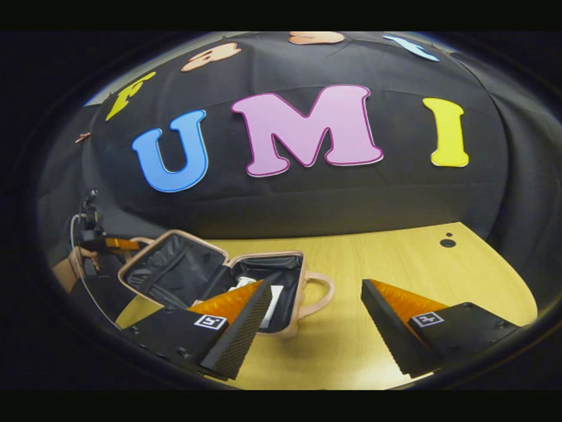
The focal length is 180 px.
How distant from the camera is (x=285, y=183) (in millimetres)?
510

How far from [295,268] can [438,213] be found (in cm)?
55.6

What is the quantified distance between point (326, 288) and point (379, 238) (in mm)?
272

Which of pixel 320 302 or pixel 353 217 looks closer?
pixel 320 302

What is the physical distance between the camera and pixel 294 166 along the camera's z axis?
47.4cm

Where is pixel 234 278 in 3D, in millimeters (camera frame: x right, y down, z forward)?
(-136, 206, 445)

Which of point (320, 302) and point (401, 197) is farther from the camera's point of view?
point (401, 197)

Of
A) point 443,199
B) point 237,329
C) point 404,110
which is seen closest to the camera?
point 237,329

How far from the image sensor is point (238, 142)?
0.470 meters

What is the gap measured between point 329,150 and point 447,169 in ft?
1.347

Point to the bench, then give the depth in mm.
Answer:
(404, 257), 383 mm

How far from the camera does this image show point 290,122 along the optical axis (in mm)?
405

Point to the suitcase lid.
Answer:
[173,272]

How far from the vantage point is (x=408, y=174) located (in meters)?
0.411

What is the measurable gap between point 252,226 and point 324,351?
1.681ft

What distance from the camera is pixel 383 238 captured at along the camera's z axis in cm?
49.6

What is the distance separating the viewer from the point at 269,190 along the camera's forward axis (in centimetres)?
53.3

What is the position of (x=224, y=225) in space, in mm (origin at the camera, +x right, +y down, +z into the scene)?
(-220, 58, 658)

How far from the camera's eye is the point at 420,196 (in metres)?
0.437
